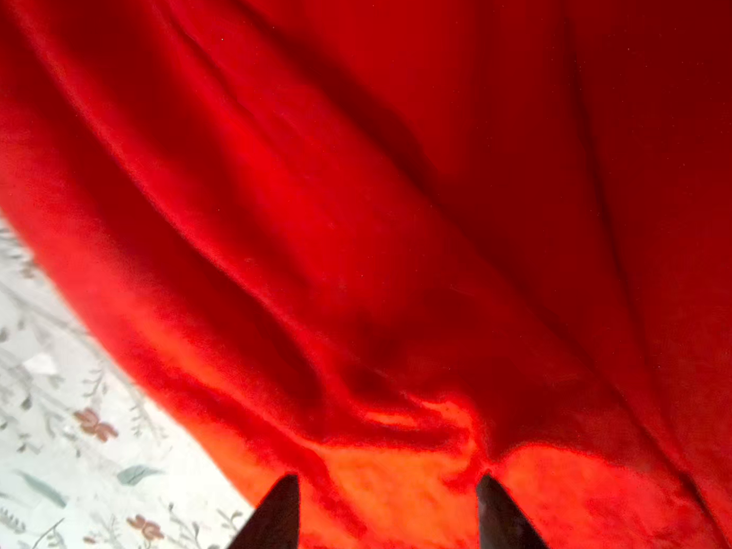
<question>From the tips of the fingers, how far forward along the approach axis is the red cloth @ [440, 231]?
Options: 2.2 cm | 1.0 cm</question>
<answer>2.2 cm</answer>
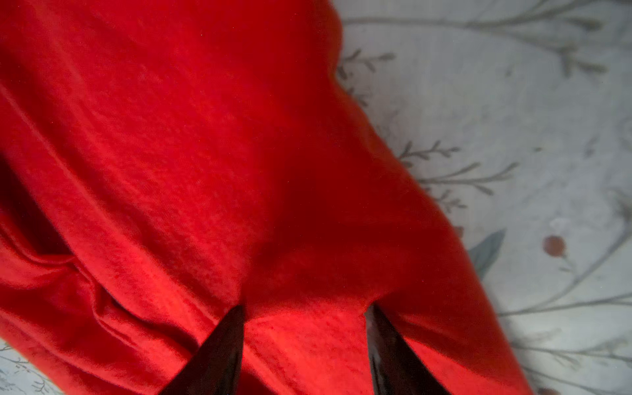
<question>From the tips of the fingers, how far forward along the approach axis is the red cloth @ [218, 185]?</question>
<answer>1.0 cm</answer>
